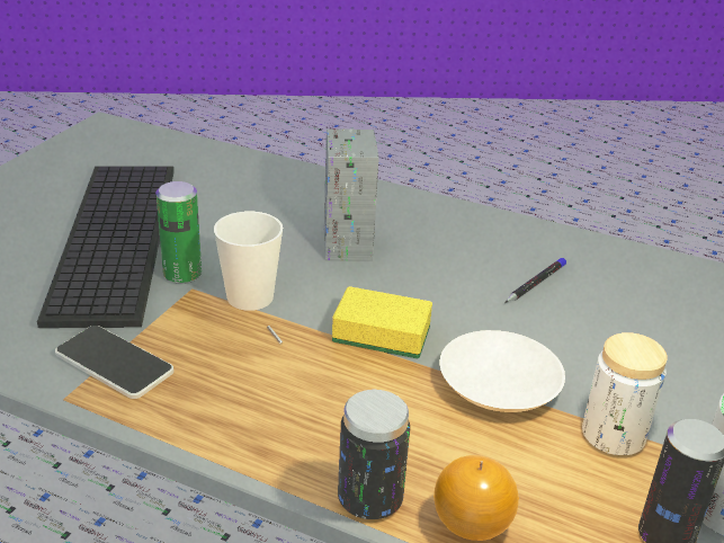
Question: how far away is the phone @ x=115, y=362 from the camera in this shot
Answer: 106.9 centimetres.

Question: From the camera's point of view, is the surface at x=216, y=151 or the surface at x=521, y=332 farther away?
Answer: The surface at x=216, y=151.

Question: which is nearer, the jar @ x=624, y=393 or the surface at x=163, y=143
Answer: The jar @ x=624, y=393.

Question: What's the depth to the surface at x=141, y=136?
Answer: 161.6 centimetres.

